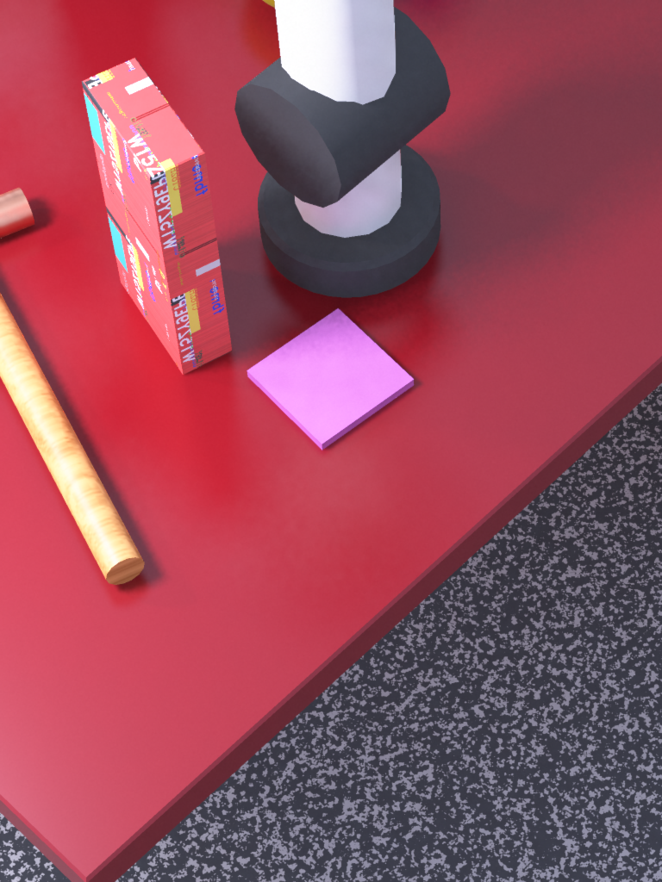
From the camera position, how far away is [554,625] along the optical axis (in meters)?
2.179

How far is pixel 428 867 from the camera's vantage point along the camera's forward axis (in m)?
2.050

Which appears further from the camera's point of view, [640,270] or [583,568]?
[583,568]

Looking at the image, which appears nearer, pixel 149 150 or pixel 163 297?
pixel 149 150

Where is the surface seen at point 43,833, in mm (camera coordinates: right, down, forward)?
(-161, 220, 1328)

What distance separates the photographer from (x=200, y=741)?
1.355 m

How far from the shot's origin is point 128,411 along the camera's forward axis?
4.881ft

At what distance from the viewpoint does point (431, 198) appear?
1.528m

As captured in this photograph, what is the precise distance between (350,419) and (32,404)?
19.7cm

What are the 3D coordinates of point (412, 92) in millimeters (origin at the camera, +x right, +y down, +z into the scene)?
(49, -211, 1432)

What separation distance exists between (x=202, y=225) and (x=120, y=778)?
1.072 feet

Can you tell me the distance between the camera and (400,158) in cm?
150.6

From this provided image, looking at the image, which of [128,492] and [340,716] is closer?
[128,492]

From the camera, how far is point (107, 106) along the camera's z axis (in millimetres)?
1374

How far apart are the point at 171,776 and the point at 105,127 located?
1.242 ft

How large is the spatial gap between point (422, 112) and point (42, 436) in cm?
30.6

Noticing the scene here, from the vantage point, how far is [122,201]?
1431 mm
